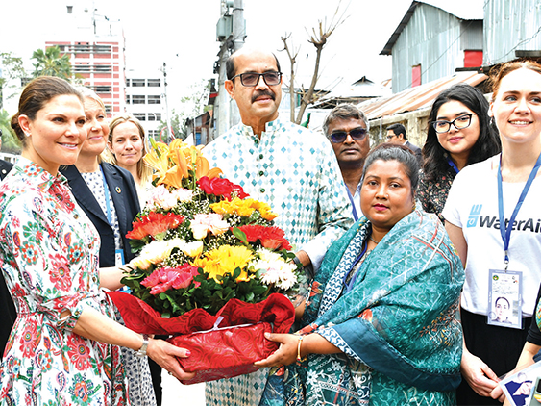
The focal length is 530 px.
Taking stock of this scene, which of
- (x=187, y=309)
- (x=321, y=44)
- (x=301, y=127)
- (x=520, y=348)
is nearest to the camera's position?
(x=187, y=309)

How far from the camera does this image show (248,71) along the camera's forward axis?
103 inches

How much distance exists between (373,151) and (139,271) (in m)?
1.18

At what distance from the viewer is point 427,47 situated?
22.3m

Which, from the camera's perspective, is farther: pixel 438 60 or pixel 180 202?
pixel 438 60

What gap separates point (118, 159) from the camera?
4.13m

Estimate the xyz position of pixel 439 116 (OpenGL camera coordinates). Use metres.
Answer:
(1.02, 0.52, -3.16)

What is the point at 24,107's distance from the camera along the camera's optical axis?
6.94ft

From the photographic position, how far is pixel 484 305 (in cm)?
242

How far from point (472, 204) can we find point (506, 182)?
0.60 feet

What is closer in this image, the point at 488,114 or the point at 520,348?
the point at 520,348

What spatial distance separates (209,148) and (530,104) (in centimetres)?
159

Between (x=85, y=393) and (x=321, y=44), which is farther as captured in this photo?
(x=321, y=44)

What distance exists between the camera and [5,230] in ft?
6.23

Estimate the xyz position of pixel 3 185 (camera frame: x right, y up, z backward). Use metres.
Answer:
(-1.01, 0.07, -2.01)

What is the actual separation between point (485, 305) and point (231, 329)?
1.23 m

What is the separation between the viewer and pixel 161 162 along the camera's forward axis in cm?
237

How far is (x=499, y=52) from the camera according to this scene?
42.4 feet

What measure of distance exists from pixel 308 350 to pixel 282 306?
0.83ft

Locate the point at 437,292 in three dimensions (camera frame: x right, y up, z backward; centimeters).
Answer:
(66, -35, -208)

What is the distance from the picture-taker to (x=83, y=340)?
2.07 m

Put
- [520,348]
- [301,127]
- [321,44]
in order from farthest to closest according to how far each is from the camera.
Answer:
[321,44] > [301,127] > [520,348]

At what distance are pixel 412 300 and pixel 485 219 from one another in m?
0.66
